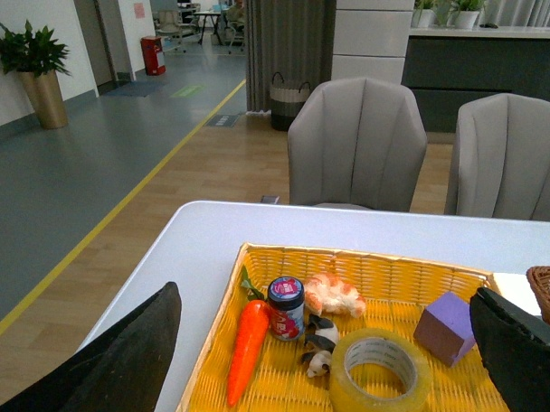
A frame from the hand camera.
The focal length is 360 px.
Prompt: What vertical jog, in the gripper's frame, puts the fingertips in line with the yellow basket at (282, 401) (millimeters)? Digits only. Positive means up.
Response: -318

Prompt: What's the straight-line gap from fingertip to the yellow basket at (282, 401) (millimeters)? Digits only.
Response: 365

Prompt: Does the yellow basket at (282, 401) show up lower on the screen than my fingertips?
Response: yes

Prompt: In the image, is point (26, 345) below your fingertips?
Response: yes

